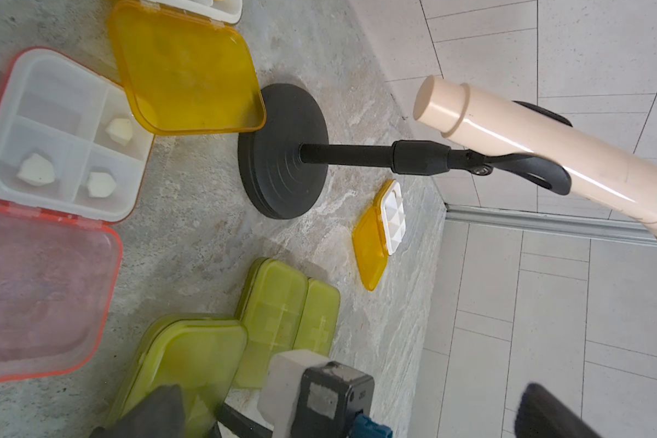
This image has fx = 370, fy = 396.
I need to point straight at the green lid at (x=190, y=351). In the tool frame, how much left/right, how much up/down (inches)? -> It's 3.9 in to the left and 4.0 in down.
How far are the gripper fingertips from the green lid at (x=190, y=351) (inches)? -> 6.9 in away.
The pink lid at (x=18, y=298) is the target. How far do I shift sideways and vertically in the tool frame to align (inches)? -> To line the gripper up with the pink lid at (x=18, y=298) in its own frame, it should move 6.0 in to the left and 1.2 in down.
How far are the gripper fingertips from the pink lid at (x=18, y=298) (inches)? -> 6.7 in away.
